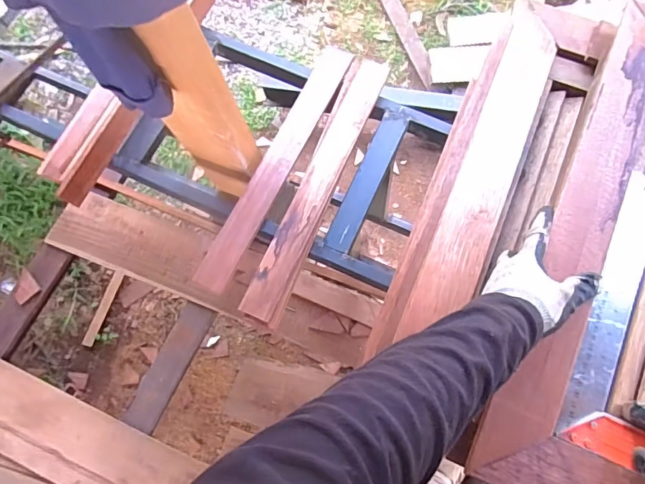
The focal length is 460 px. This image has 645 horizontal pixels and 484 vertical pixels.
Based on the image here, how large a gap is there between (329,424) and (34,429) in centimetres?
126.5

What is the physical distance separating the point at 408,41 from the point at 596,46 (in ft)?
6.106

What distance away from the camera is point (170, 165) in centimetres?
227.3

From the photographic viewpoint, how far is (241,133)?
0.927m

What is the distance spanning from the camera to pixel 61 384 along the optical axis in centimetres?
208.7

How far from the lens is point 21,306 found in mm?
1370

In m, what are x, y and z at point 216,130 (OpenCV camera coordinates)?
(-0.192, -0.203, 0.867)

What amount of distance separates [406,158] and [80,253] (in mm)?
1400

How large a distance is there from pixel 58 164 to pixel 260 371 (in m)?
0.694

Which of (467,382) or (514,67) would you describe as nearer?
(467,382)

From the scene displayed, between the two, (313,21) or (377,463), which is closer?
(377,463)

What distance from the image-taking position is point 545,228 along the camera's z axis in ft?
1.552

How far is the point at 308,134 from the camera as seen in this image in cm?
100.8

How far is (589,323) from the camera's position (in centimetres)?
45.5

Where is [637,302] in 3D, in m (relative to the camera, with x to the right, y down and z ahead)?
(0.335, 0.064, 0.466)

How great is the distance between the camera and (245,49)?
112.9cm

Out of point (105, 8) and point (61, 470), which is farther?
point (61, 470)

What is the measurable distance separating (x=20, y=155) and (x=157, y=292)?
93.0cm

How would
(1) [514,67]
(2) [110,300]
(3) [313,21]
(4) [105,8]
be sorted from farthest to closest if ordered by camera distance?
1. (3) [313,21]
2. (2) [110,300]
3. (1) [514,67]
4. (4) [105,8]

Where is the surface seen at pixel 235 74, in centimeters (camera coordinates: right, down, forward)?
(-42.3, -83.0, 233.8)

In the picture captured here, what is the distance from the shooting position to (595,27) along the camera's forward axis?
600 mm

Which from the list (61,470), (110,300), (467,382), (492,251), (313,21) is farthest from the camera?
(313,21)

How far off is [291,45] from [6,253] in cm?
165.2
